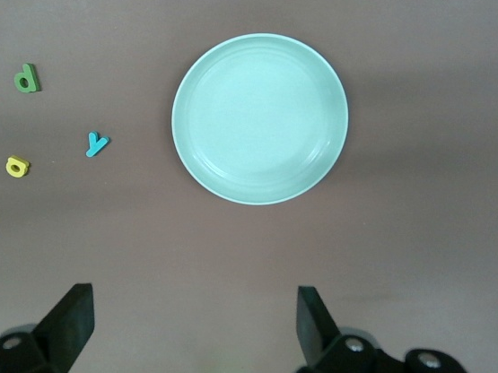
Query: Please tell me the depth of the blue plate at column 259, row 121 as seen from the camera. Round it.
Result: The picture puts the blue plate at column 259, row 121 at a depth of 41cm.
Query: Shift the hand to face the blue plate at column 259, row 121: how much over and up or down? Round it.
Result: Before approaching the blue plate at column 259, row 121, the arm must first move 6cm to the right and 8cm up.
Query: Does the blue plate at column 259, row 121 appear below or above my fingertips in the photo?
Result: In the photo, the blue plate at column 259, row 121 is above the fingertips.
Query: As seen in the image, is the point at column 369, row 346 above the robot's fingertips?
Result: No.
